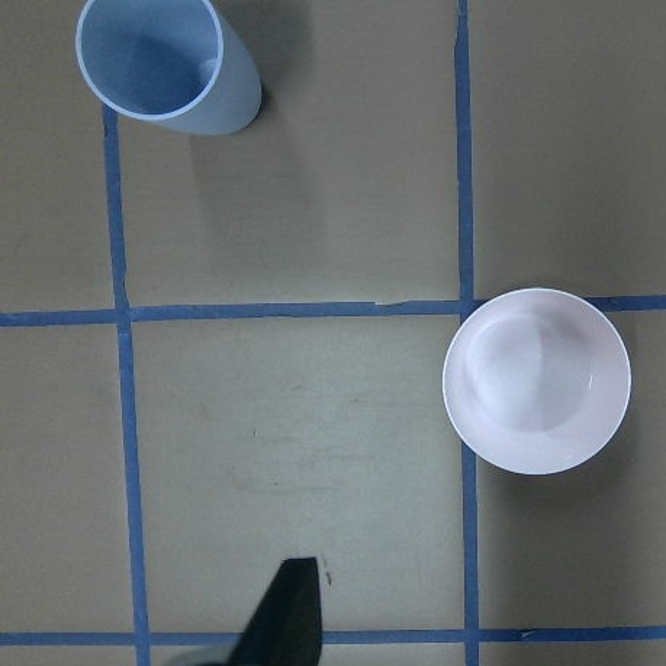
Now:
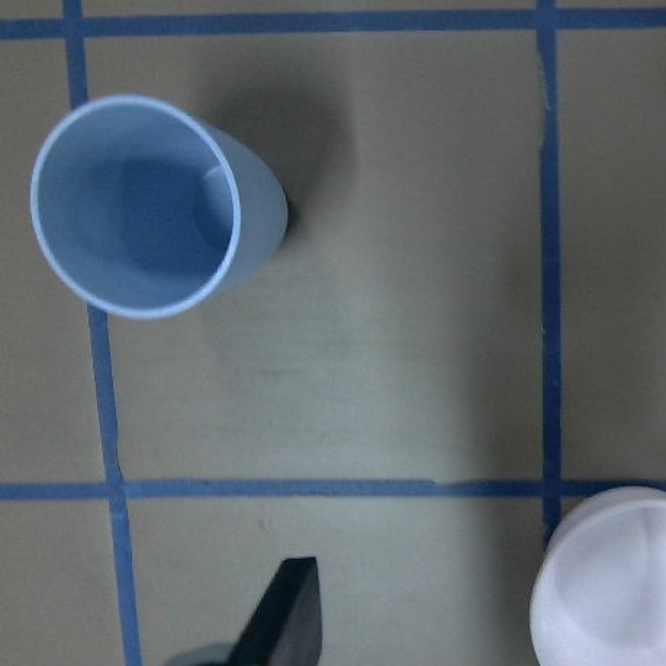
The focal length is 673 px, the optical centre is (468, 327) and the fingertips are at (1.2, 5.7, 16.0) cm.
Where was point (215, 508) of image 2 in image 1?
[201, 328]
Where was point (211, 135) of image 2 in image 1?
[209, 1]
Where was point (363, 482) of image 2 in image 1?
[318, 304]
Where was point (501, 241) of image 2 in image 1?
[425, 115]
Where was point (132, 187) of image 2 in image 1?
[145, 57]
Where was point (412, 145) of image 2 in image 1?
[357, 43]
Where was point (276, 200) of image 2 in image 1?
[252, 73]
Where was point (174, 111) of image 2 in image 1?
out of view
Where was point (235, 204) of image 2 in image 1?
[220, 48]
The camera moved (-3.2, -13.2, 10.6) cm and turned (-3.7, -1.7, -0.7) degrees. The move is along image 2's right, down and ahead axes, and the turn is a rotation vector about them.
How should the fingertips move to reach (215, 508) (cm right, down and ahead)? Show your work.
Match in image 1: (201, 328)
Lens distortion: small
With the camera's turn undone = (201, 328) rotated by (3.7, 1.7, 0.7) degrees = (224, 282)
Parallax in y = 282 - 508 = -226 px
Pixels from centre = 282 - 327 = -45 px
Depth = (focal length * move down - pixels from centre * move ahead) / parallax = (673 * (-13.2) - (-45) * 10.6) / (-226) = (-8883.6 - (-477)) / (-226) = -8406.6 / (-226) = 37.2 cm
Right of the camera = (x - centre x) * depth / focal length = (215 - 468) * 37.2 / 673 = -14.0 cm
Down from the camera = (y - centre y) * depth / focal length = (508 - 327) * 37.2 / 673 = 10.0 cm
From the fingertips = (right, down, depth) - fingertips = (-14.0, 10.0, 37.2) - (1.2, 5.7, 16.0) = (-15.2, 4.3, 21.2) cm
Between the fingers? no
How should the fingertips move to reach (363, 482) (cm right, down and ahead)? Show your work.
Match in image 1: (318, 304)
Lens distortion: small
With the camera's turn undone = (318, 304) rotated by (3.7, 1.7, 0.7) degrees = (339, 259)
Parallax in y = 259 - 482 = -223 px
Pixels from centre = 259 - 327 = -68 px
Depth = (focal length * move down - pixels from centre * move ahead) / parallax = (673 * (-13.2) - (-68) * 10.6) / (-223) = (-8883.6 - (-720.8)) / (-223) = -8162.8 / (-223) = 36.6 cm
Right of the camera = (x - centre x) * depth / focal length = (363 - 468) * 36.6 / 673 = -5.7 cm
Down from the camera = (y - centre y) * depth / focal length = (482 - 327) * 36.6 / 673 = 8.4 cm
From the fingertips = (right, down, depth) - fingertips = (-5.7, 8.4, 36.6) - (1.2, 5.7, 16.0) = (-6.9, 2.7, 20.6) cm
Between the fingers? no
